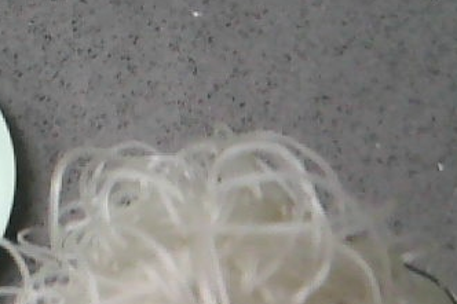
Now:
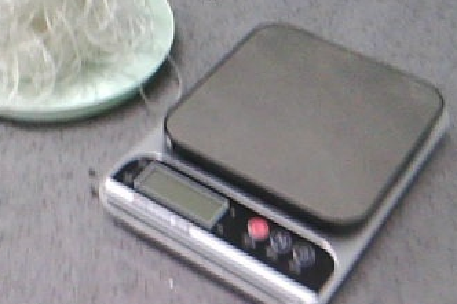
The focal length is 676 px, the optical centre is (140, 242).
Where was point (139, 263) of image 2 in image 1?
out of view
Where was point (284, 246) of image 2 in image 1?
out of view
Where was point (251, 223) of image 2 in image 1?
out of view
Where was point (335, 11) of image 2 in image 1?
[269, 91]
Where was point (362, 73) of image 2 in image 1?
hidden
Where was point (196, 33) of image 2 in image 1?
[58, 162]
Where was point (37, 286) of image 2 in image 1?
out of view
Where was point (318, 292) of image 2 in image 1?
out of view
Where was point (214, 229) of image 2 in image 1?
out of view
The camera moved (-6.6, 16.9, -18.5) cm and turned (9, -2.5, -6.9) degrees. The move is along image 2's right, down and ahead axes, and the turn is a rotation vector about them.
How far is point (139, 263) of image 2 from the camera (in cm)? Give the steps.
In image 1: out of view, so can't triangulate
Depth ≈ 39.3 cm
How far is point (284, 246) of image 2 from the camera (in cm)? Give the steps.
In image 1: out of view, so can't triangulate
Depth ≈ 37.5 cm
